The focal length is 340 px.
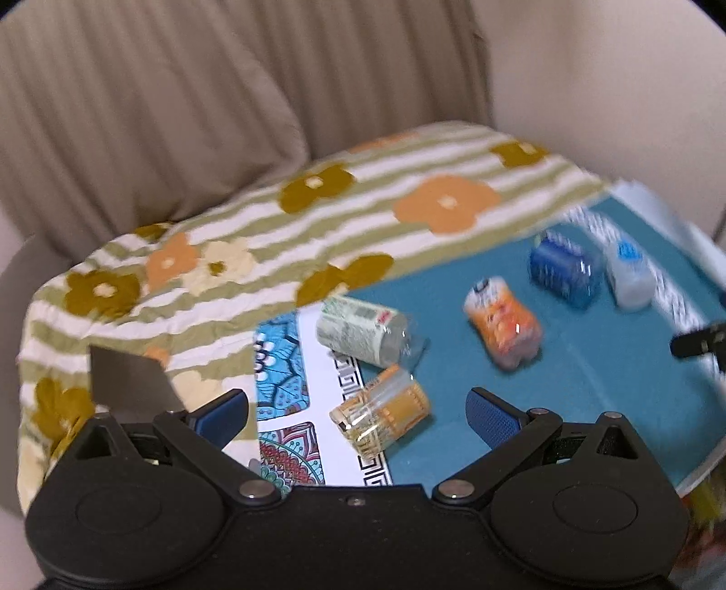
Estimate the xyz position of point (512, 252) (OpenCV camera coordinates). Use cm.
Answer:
(22.2, -8.9, 44.1)

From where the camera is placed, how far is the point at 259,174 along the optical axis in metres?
1.267

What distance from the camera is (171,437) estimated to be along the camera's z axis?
7.6 cm

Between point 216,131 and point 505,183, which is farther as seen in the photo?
point 216,131

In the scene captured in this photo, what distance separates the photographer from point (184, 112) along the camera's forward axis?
39.08 inches

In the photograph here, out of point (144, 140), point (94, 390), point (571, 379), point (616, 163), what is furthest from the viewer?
point (144, 140)

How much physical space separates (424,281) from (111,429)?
0.415 meters

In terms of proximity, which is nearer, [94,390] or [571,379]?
[571,379]

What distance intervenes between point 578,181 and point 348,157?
0.820 metres

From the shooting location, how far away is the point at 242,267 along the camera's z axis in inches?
36.46

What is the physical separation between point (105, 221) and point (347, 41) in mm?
1278

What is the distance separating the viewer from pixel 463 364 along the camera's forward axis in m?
0.351

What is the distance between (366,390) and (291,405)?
0.378 ft

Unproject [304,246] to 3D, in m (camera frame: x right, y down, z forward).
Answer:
(-0.142, -0.186, 0.905)

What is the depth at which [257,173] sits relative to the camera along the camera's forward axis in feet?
4.154

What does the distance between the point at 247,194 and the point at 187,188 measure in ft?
1.030

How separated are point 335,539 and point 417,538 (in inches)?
0.56

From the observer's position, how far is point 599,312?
1.105 feet

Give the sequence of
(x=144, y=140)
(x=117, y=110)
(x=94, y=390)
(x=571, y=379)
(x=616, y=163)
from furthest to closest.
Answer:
(x=144, y=140) → (x=117, y=110) → (x=616, y=163) → (x=94, y=390) → (x=571, y=379)

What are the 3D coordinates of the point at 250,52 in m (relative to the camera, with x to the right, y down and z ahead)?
(-0.366, -0.906, 0.868)

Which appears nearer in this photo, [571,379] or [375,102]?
[571,379]

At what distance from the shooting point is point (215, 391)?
0.652 m

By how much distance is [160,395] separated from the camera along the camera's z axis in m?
0.630
